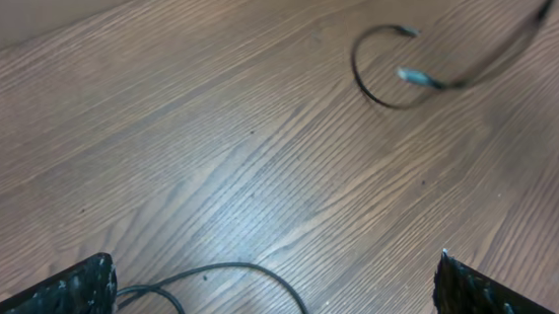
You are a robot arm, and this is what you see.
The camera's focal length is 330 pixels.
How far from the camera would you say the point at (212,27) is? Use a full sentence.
The estimated depth of the point at (212,27) from the camera is 457 millimeters.
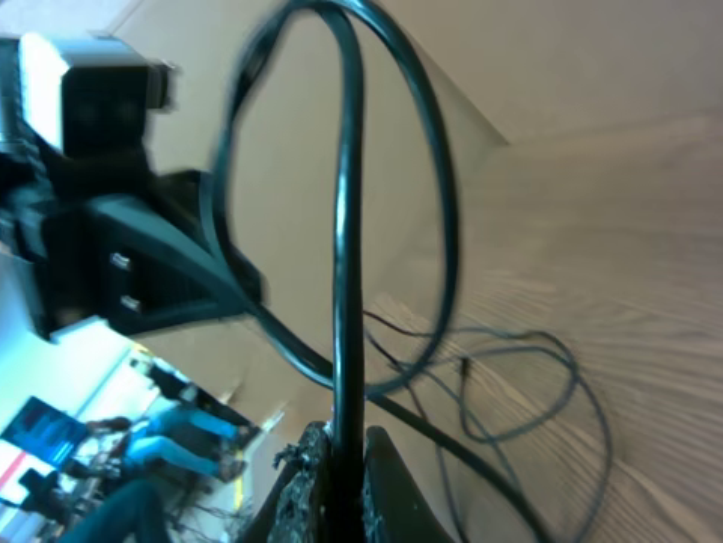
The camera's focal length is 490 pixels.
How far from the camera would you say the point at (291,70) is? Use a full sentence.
The estimated depth of the point at (291,70) from the camera is 919 millimeters.
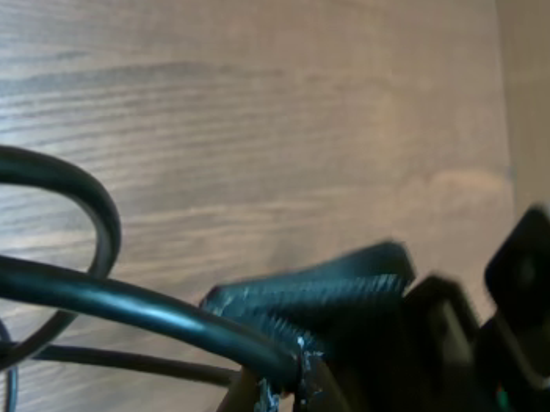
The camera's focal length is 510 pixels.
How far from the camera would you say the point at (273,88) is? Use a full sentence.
The estimated depth of the point at (273,88) from the camera is 479 millimeters.
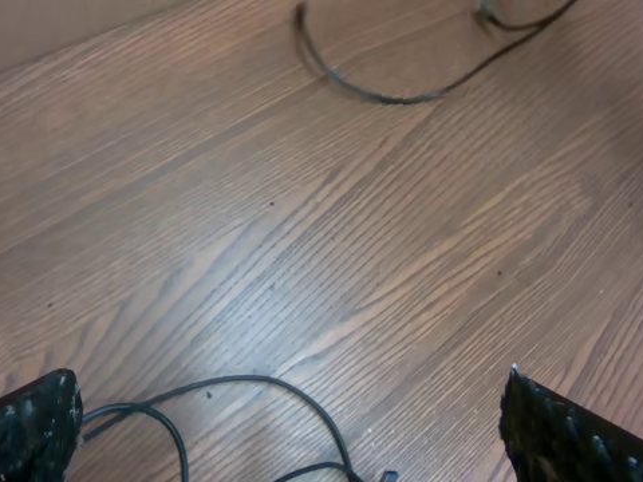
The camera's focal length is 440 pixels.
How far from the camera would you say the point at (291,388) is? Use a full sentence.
The estimated depth of the point at (291,388) from the camera is 353 millimeters.
